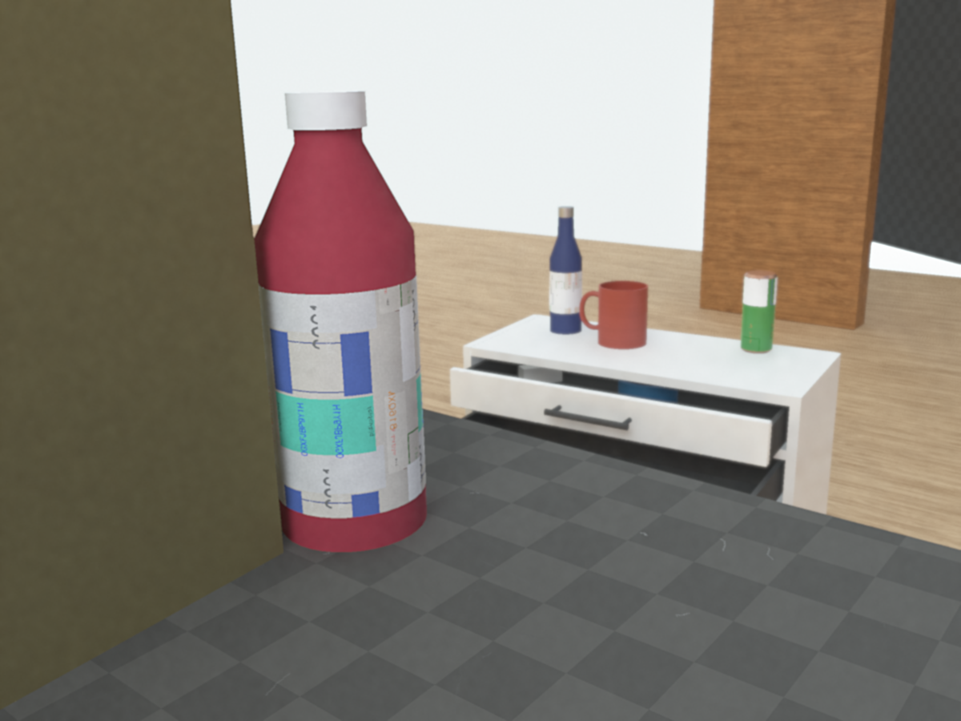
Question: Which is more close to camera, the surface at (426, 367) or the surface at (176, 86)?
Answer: the surface at (176, 86)

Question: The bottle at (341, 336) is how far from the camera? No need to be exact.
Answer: 34 cm

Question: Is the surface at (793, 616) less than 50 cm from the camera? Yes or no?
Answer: yes

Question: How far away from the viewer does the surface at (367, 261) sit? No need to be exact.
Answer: 34 cm

